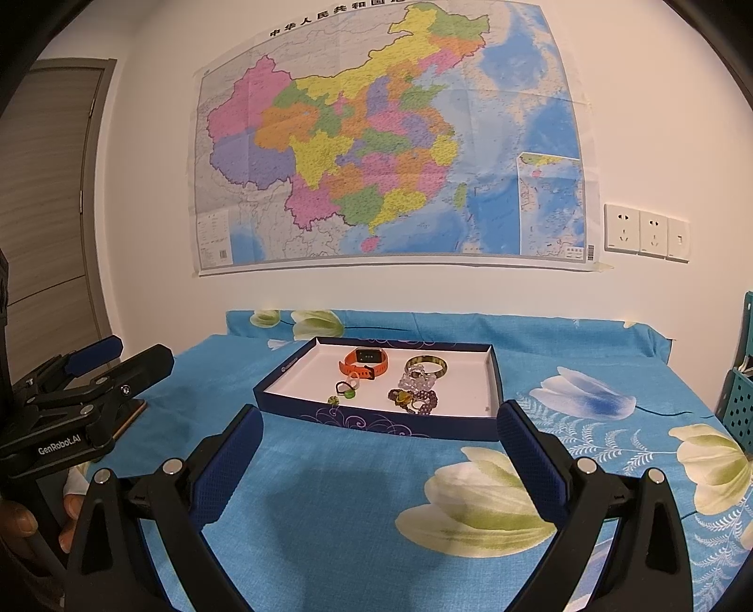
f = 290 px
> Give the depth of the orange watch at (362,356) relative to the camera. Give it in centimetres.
45.1cm
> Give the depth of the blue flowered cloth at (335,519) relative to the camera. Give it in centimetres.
19.4cm
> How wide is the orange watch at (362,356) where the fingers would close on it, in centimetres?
7.2cm
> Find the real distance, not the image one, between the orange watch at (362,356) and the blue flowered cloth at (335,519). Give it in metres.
0.279m
